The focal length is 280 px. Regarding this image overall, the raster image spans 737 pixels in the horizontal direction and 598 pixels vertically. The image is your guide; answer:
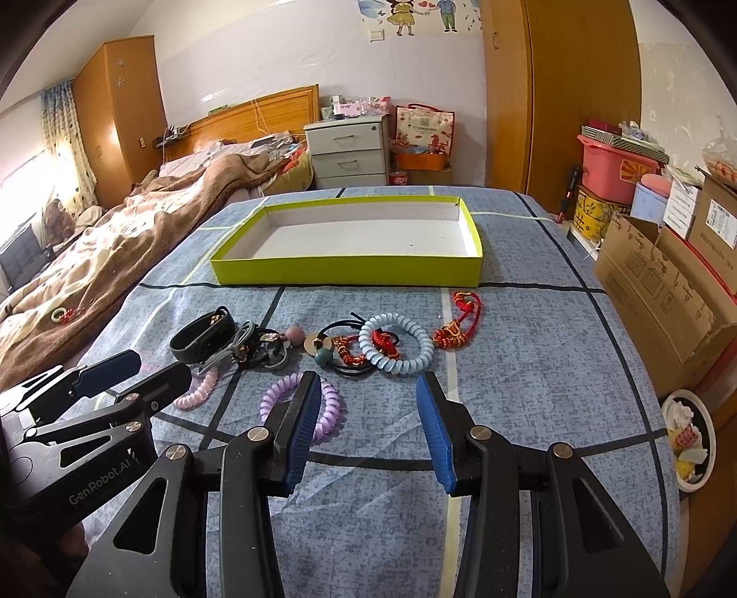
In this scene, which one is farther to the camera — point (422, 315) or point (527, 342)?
point (422, 315)

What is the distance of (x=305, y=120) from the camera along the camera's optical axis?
1.475m

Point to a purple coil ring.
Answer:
(330,406)

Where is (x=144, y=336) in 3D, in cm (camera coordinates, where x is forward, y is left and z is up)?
(23.6, 23.9, -2.9)

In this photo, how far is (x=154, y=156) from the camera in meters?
1.588

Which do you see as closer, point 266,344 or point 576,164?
point 266,344

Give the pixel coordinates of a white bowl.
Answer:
(688,436)

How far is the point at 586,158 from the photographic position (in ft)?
2.297

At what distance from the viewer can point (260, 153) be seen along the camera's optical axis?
127.9cm

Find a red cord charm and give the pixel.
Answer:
(460, 319)

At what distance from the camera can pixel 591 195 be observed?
0.729 metres

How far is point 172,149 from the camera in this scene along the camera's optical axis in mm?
1673

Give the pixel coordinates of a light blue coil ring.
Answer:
(395, 345)

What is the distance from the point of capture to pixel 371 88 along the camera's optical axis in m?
1.373

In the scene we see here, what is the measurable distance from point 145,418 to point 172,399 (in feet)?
0.096

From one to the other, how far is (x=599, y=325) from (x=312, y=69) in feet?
6.600

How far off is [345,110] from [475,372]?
170.2cm

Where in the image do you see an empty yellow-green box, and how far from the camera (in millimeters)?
(346, 272), 254 millimeters

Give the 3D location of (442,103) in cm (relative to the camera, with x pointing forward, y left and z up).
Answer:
(136.6, -46.7, 127.2)

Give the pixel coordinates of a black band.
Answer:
(200, 338)

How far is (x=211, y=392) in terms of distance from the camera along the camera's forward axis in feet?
0.599

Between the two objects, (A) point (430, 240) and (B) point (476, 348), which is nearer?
(B) point (476, 348)

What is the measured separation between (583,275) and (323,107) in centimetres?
184.2
